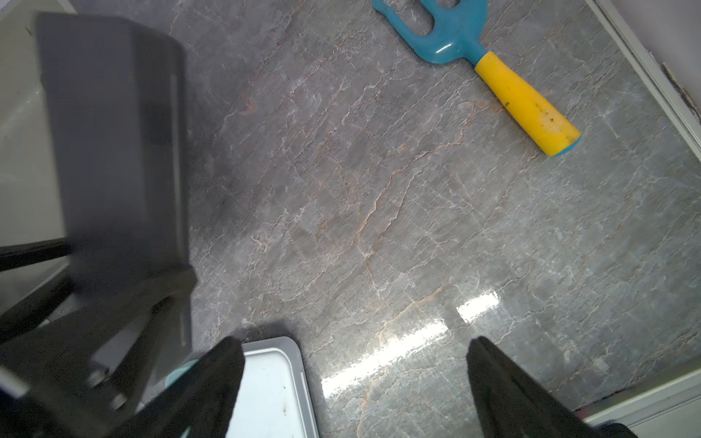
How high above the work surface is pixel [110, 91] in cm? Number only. 15.0
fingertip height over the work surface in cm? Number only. 15.4
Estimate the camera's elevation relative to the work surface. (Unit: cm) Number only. 24.7
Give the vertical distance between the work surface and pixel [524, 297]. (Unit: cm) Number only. 0.0
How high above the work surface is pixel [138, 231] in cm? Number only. 13.6
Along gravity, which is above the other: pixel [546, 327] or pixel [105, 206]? pixel [105, 206]
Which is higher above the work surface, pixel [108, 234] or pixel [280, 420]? pixel [108, 234]
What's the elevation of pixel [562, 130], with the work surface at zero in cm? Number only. 2.6
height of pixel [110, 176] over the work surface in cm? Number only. 14.2
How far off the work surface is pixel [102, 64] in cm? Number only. 15.2
